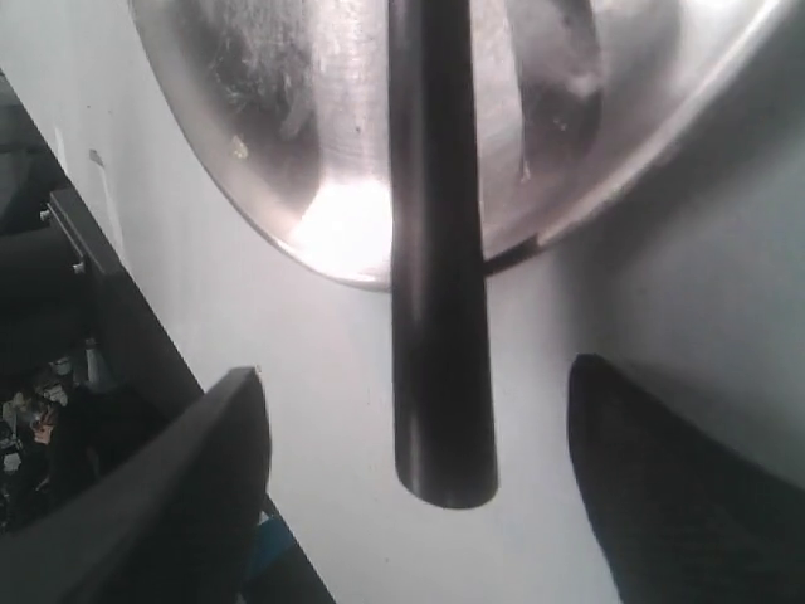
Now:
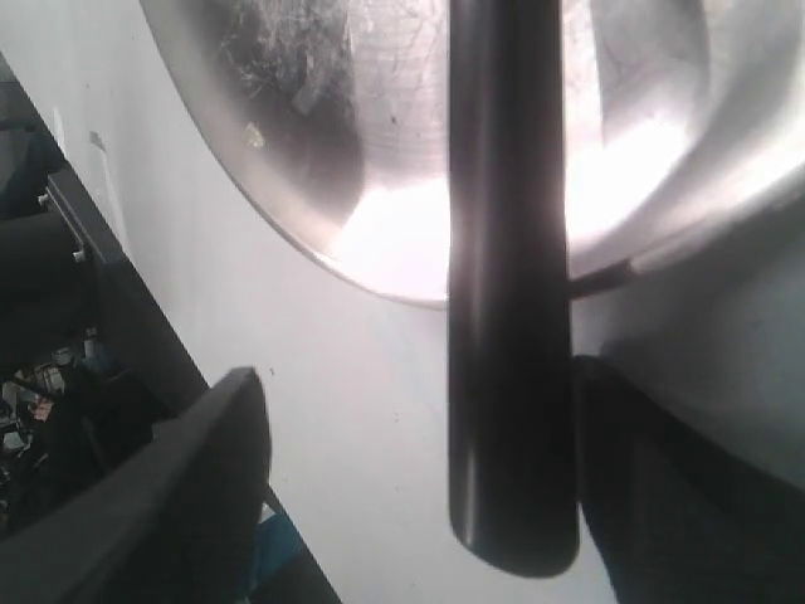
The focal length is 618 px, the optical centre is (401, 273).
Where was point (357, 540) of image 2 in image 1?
[337, 521]
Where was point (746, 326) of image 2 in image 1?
[636, 294]
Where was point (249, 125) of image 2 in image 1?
[234, 138]
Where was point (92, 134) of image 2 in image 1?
[91, 151]
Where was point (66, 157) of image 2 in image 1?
[66, 175]
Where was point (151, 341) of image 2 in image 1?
[148, 348]
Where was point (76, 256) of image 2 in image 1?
[75, 268]
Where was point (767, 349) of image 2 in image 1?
[653, 312]
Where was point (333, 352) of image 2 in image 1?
[311, 345]
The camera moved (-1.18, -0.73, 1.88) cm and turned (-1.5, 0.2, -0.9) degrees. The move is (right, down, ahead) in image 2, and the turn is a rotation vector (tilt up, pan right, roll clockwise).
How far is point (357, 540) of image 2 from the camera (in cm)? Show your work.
In image 1: (337, 521)
Lens distortion: small
Without the rotation = (337, 521) rotated by (1.5, -0.2, 0.9) degrees = (332, 501)
Shift in y = 501 - 540 = -39 px
Pixels from centre = 501 - 273 = 228 px
Depth = (focal length * move down - pixels from centre * move ahead) / shift = (618 * (-0.73) - 228 * 1.88) / (-39) = (-451.14 - 428.64) / (-39) = -879.78 / (-39) = 22.6 cm
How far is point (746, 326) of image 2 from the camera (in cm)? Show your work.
In image 1: (636, 294)
Lens distortion: small
Without the rotation = (636, 294) rotated by (1.5, -0.2, 0.9) degrees = (633, 281)
Shift in x = 633 - 746 = -113 px
Pixels from centre = 633 - 401 = 232 px
Depth = (focal length * move right - pixels from centre * move ahead) / shift = (618 * (-1.18) - 232 * 1.88) / (-113) = (-729.24 - 436.16) / (-113) = -1165.4 / (-113) = 10.3 cm
